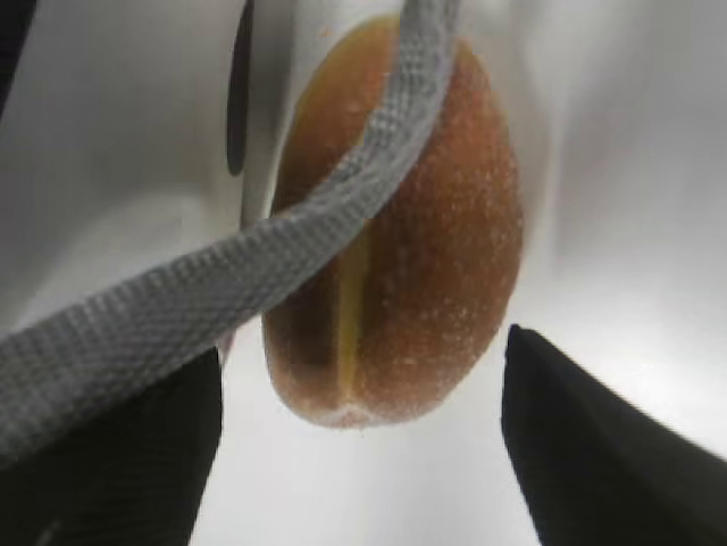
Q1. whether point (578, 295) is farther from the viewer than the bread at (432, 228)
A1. yes

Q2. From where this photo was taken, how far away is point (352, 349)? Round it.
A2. The camera is 14 cm from point (352, 349).

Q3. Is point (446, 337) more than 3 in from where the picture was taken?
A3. yes

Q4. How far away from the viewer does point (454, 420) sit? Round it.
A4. Around 19 cm.

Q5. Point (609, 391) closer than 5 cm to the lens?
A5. no

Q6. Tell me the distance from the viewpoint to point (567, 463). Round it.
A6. Somewhere near 9 cm.

